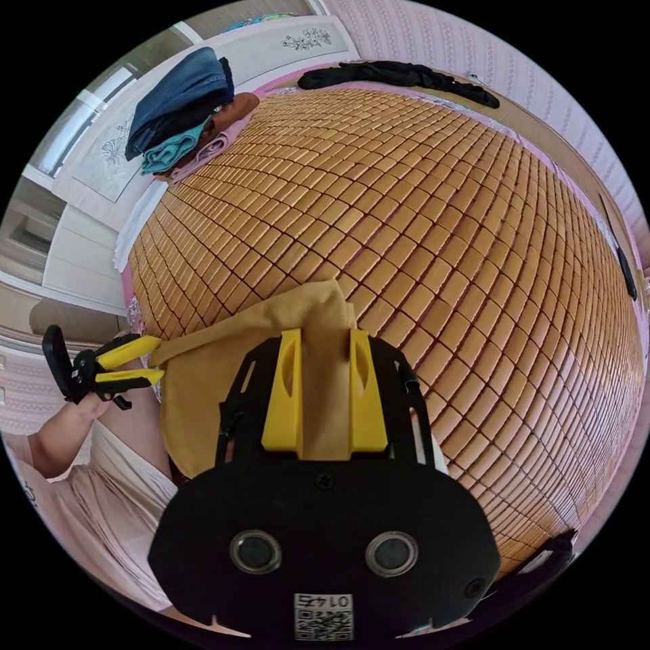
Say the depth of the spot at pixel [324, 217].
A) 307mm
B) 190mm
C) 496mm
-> B)
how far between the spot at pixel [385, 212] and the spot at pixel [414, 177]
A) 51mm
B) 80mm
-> B)
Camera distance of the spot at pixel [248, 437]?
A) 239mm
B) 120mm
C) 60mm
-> C)
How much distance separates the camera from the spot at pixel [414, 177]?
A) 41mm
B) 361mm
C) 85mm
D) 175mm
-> D)
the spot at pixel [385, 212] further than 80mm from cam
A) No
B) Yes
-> B)
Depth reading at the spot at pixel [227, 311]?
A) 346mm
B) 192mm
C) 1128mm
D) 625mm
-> B)
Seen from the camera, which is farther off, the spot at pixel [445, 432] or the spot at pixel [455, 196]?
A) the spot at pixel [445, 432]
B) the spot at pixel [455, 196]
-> B)
